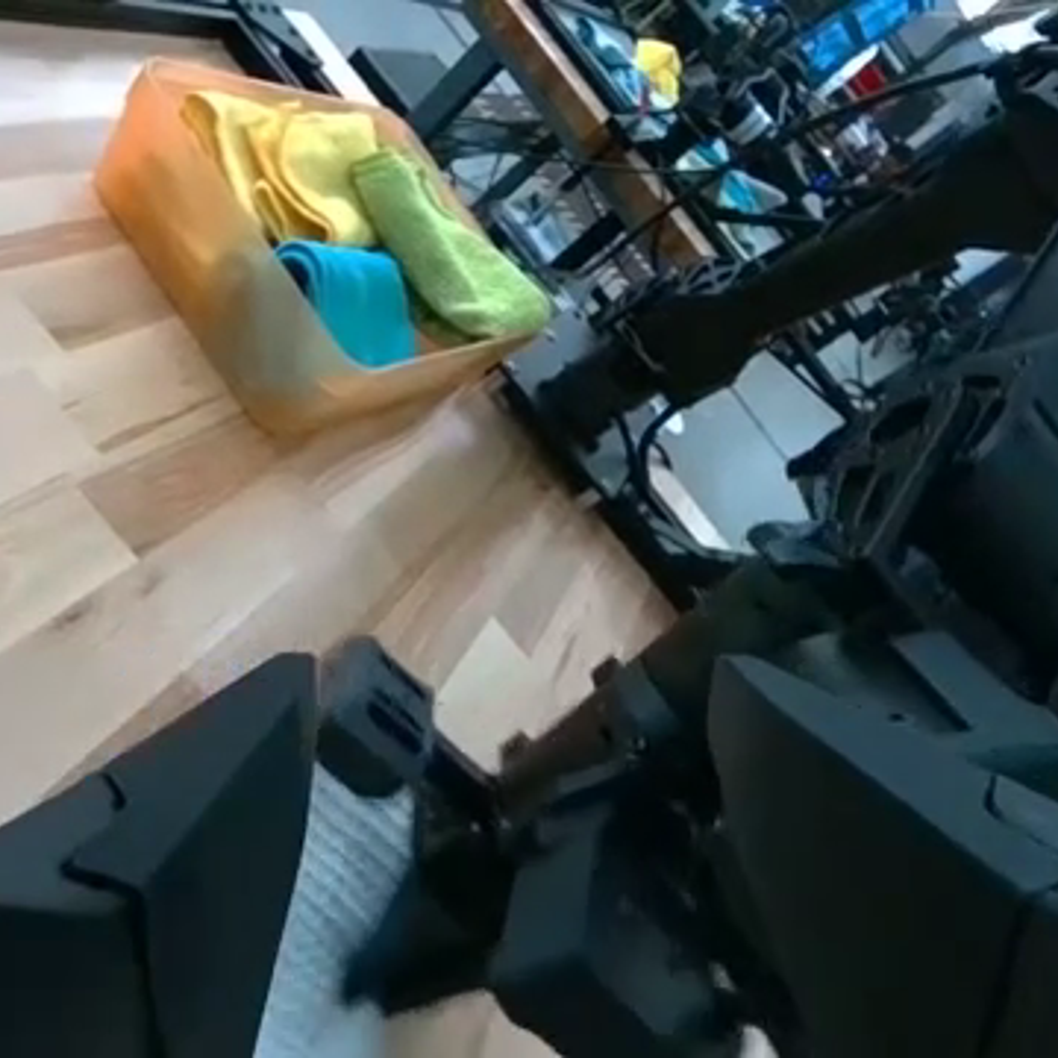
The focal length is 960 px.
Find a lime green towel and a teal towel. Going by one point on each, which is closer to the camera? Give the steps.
Lime green towel: at (486, 298), depth ≈ 58.3 cm
Teal towel: at (351, 280), depth ≈ 48.4 cm
Depths: 48.4 < 58.3
Closer: teal towel
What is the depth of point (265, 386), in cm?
46.5
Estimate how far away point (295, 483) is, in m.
0.474
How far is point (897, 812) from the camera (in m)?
0.071
